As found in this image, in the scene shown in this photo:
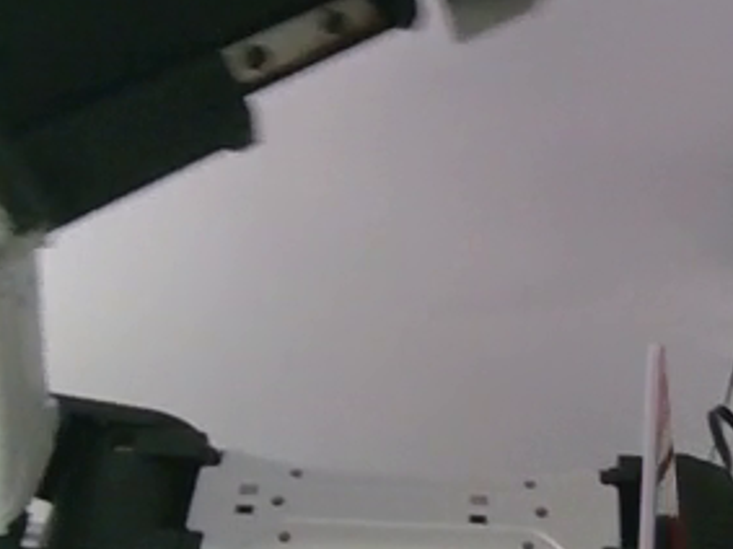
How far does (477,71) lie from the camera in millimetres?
758

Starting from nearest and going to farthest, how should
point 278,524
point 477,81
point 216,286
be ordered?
point 278,524
point 477,81
point 216,286

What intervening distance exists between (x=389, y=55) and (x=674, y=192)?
220mm

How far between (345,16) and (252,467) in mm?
317

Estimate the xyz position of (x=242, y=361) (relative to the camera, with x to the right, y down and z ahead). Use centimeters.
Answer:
(-8.5, 6.4, 85.8)

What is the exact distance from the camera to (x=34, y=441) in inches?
19.60

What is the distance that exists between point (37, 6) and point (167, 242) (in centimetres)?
59.1

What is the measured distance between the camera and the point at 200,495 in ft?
1.751

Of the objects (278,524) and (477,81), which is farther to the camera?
(477,81)

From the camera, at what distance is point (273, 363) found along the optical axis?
33.73 inches

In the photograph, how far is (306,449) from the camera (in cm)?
89.0

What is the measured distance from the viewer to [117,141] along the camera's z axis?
0.804 feet

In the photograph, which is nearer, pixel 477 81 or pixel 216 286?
pixel 477 81

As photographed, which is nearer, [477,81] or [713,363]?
[477,81]

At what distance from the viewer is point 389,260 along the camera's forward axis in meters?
0.817

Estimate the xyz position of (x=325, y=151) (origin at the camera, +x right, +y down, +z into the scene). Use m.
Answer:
(-0.024, -0.083, 0.788)

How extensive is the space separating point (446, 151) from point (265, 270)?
0.154m

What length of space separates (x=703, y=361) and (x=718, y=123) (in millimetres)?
193

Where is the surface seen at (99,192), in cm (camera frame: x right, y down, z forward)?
(-5.1, -1.6, 24.6)

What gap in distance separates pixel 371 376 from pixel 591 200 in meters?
0.213

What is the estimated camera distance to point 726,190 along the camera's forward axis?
77.8 cm

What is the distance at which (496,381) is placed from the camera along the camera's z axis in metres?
0.853

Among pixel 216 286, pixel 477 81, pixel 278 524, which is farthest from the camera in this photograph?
pixel 216 286
